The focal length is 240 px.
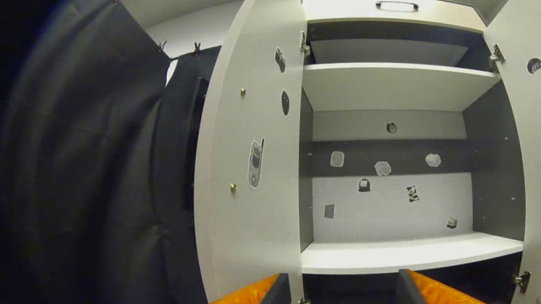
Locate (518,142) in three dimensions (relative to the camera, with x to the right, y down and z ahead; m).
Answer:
(0.519, -0.040, 0.280)

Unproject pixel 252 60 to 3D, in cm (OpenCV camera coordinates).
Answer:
(-2.7, -12.0, 25.4)

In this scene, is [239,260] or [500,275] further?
[500,275]

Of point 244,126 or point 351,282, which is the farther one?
point 351,282

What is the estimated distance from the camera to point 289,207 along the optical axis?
365mm

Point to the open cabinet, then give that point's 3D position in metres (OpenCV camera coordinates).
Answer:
(388, 145), at (0.330, -0.026, 0.595)

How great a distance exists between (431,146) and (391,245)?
1.139 ft

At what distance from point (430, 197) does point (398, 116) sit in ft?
0.96

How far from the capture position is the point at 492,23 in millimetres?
302

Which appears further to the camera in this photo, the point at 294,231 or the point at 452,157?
the point at 452,157

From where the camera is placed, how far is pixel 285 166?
36.3 centimetres

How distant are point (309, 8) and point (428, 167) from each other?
25.76 inches

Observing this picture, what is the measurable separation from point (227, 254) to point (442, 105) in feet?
2.31

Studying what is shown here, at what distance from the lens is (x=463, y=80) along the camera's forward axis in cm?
40.2

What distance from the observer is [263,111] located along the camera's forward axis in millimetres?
290

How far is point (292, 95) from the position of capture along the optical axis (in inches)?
16.53

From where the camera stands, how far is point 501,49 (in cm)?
29.5

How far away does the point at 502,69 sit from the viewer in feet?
1.02
